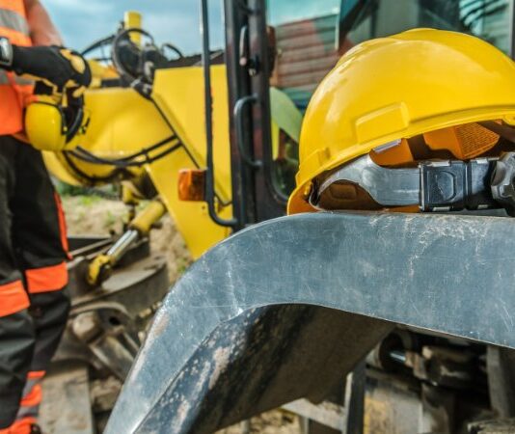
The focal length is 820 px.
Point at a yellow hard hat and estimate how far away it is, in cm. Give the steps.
Location: (55, 123)
Edge pixels: (25, 125), (89, 121)
Size in the image = √((89 - 25)² + (125 - 121)²) = 64 px
True size ≈ 24.2 cm
Depth = focal length × true size / size in the image = 820 × 24.2 / 64 = 310.1 cm
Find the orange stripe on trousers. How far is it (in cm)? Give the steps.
Location: (46, 279)
Edge pixels: (27, 284), (67, 274)
Size in the image = √((67 - 27)² + (284 - 274)²) = 41 px
True size ≈ 16.3 cm
Depth = focal length × true size / size in the image = 820 × 16.3 / 41 = 326.0 cm
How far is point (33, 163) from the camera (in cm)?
320.8
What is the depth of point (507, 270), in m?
1.609
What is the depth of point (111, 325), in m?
3.614
